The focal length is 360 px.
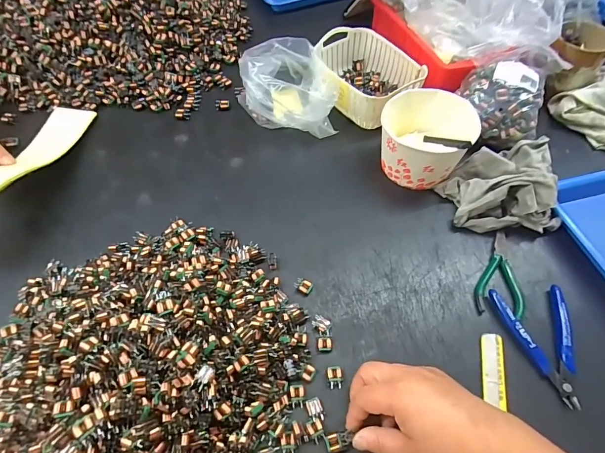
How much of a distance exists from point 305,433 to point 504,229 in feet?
1.074

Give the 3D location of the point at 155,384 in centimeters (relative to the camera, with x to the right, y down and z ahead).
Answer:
(-11.9, 12.9, 29.3)

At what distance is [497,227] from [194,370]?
1.227 feet

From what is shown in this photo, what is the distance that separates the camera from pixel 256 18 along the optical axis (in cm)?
72.7

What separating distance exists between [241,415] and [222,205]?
25.8cm

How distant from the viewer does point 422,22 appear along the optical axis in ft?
1.795

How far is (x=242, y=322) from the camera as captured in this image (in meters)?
0.351

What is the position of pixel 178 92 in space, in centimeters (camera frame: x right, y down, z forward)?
(-20.2, -22.0, 59.0)

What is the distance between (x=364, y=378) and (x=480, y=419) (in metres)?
0.098

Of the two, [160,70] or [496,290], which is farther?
[160,70]

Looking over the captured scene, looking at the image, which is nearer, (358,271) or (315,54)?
(358,271)

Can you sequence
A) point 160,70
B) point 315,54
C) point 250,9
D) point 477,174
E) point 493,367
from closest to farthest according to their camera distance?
point 493,367 → point 477,174 → point 315,54 → point 160,70 → point 250,9

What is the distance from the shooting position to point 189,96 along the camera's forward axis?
58.9 cm

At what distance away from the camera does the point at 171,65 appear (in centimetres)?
60.5

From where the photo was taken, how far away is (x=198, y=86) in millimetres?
599

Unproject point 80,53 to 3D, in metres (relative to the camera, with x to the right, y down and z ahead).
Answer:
(-0.355, -0.277, 0.578)

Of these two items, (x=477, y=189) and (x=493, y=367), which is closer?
(x=493, y=367)

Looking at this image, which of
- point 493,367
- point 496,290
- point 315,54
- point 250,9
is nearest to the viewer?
point 493,367

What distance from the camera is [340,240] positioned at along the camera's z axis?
45.4cm

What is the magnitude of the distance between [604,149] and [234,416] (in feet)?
1.960

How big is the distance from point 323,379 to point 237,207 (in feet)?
0.794

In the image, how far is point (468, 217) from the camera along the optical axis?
1.451 feet

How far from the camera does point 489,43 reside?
1.684 feet
